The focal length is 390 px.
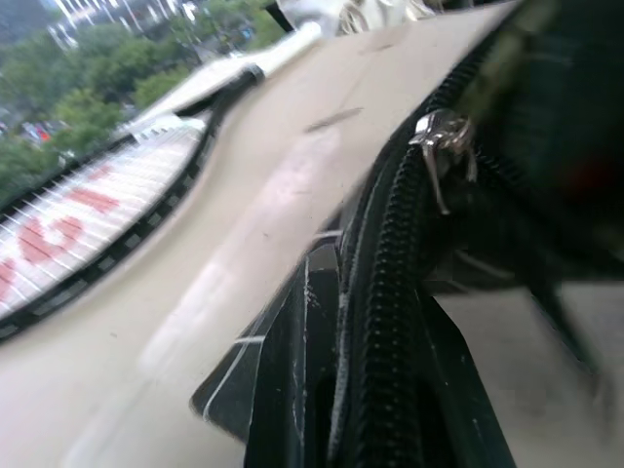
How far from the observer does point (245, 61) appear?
56.9cm

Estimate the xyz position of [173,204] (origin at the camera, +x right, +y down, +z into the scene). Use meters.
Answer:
(-0.116, -0.026, 0.320)

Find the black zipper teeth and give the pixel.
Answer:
[385, 321]

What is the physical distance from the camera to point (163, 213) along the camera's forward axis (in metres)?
0.312

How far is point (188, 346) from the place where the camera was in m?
0.219

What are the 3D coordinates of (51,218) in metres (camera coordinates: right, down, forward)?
(-0.253, -0.016, 0.367)

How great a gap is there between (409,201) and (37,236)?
0.393m

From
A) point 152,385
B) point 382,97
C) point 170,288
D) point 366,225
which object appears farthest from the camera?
point 382,97

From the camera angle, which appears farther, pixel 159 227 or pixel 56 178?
pixel 56 178

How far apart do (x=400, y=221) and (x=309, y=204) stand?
218mm

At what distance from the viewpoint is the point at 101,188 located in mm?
380

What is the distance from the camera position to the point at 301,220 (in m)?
0.269

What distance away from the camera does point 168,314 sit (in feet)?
0.796

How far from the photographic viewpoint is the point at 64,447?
0.640 feet

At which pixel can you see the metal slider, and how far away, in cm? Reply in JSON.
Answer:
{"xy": [444, 136], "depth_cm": 7.0}

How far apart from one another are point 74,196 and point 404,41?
40.2 cm

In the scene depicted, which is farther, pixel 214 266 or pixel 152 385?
pixel 214 266

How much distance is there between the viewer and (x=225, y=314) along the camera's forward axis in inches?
9.00

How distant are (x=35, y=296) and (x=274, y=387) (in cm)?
28.0
